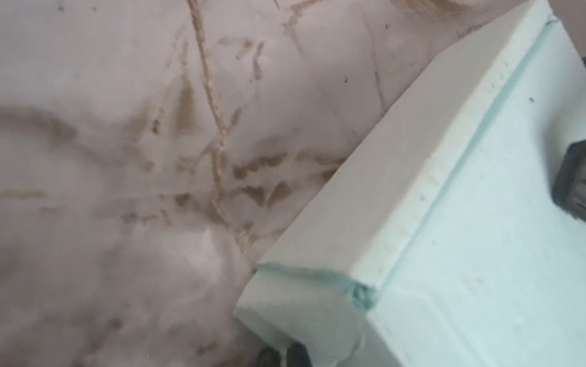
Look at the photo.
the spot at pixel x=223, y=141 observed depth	10 cm.
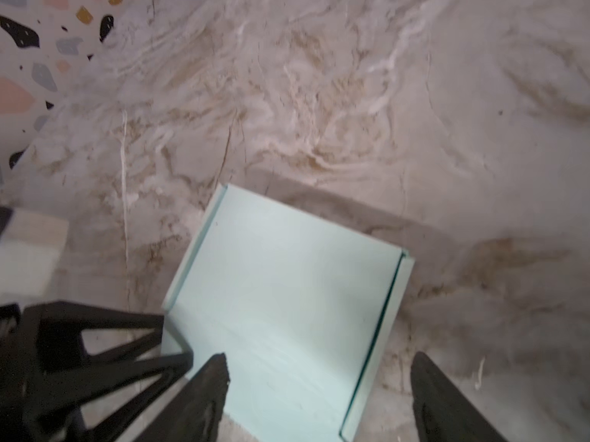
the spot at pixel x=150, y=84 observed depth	37 cm.
